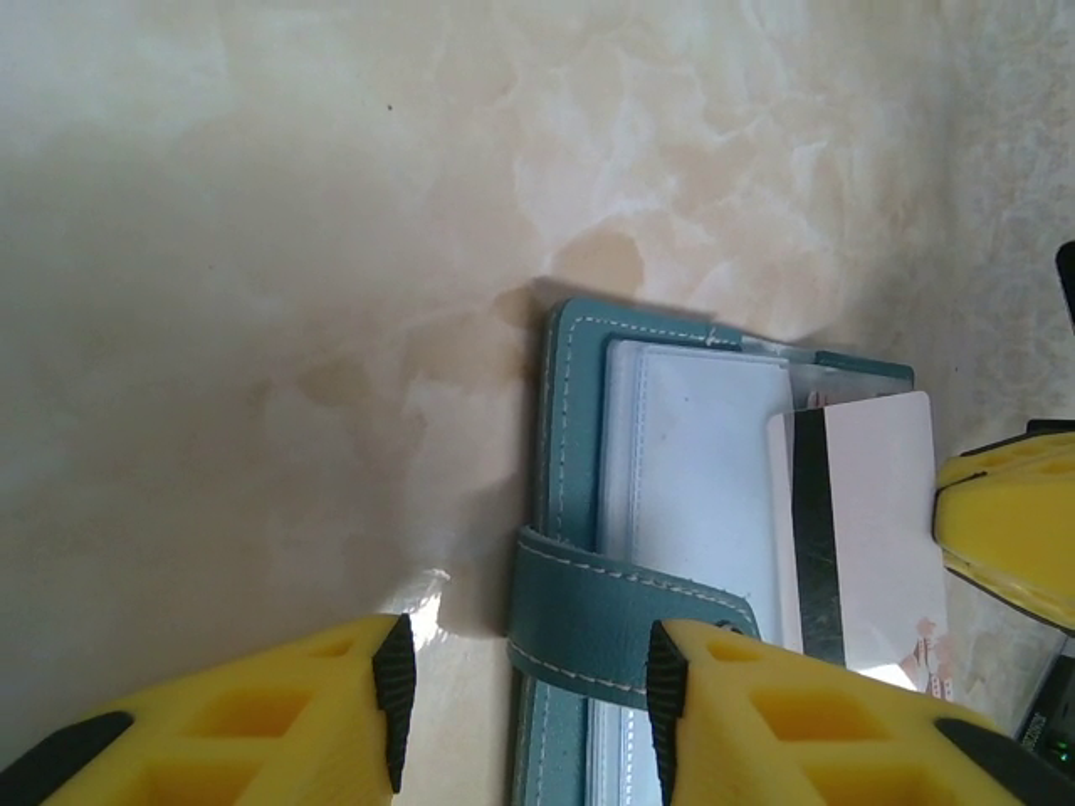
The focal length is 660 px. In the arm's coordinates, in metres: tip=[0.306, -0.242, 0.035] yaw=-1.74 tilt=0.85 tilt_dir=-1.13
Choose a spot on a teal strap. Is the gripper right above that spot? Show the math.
Teal strap: at (583, 608)
Spot straight below the gripper: (447, 615)
Error right in the picture ≈ 0.014 m
Error up in the picture ≈ 0.002 m
Picture right, in the arm's axes = (cos(yaw), sin(yaw)) = (cos(-1.74), sin(-1.74)) = (-0.168, -0.986)
Picture up, in the arm's axes = (-sin(yaw), cos(yaw)) = (0.986, -0.168)
Move = error right × picture right + error up × picture up = 0.014 × (-0.168, -0.986) + 0.002 × (0.986, -0.168) = (0.000, -0.014) m
Target = tip + move = (0.306, -0.242) + (0.000, -0.014) = (0.306, -0.256) m
Distance to move = √(0.000² + (-0.014)²) = 0.014 m
Lined up (within 0.02 m)? 0.014 < 0.02, so yes
